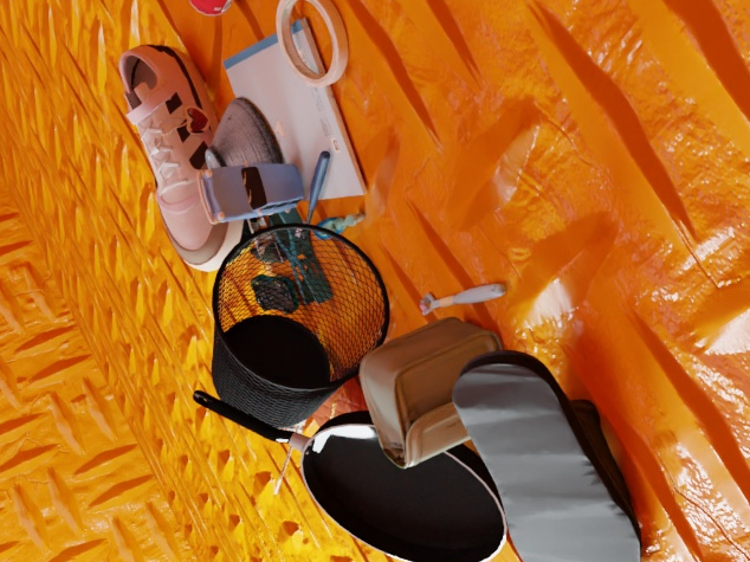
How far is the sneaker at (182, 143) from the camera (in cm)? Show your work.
Opposite edges: (142, 44), (219, 266)
True size across the line of sight ≈ 28.6 cm
Apparent size = √((219 - 142)² + (266 - 44)²) = 235 px
Focal length ≈ 1090 px
Depth = focal length · true size / apparent size = 1090 · 28.6 / 235 = 132.7 cm
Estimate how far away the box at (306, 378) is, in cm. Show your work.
Opposite edges: (281, 317), (281, 484)
True size across the line of sight ≈ 21.3 cm
Apparent size = 484 - 317 = 167 px
Depth = focal length · true size / apparent size = 1090 · 21.3 / 167 = 139.0 cm
